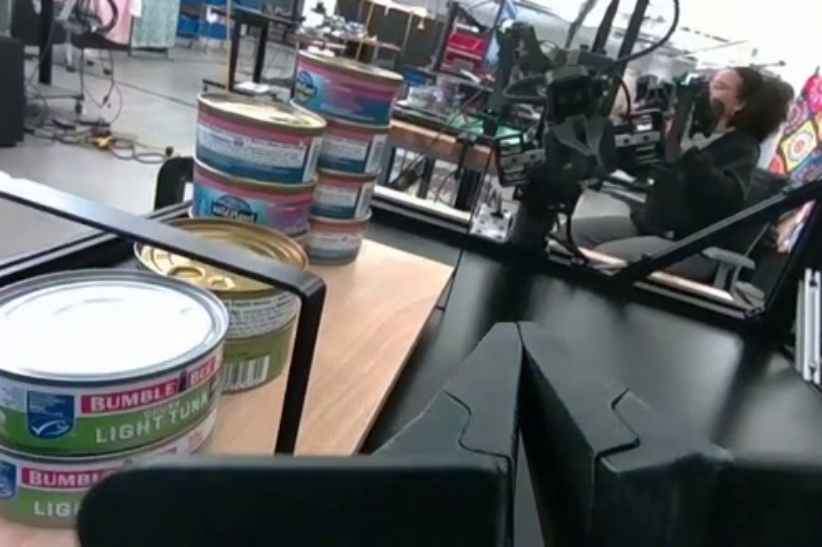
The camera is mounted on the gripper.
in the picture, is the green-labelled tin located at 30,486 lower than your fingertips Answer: Yes.
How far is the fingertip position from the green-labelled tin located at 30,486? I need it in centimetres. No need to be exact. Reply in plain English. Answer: I'd put it at 19 cm.
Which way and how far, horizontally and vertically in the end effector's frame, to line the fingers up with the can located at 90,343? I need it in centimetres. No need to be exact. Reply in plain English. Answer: To center the can located at 90,343 on the tool axis, the gripper moves 15 cm to the left and 4 cm down.
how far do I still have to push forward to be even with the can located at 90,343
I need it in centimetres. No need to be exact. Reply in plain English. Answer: Around 7 cm to go.
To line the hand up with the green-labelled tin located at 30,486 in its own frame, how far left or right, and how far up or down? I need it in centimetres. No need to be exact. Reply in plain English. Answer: Go 16 cm to the left and 8 cm down.
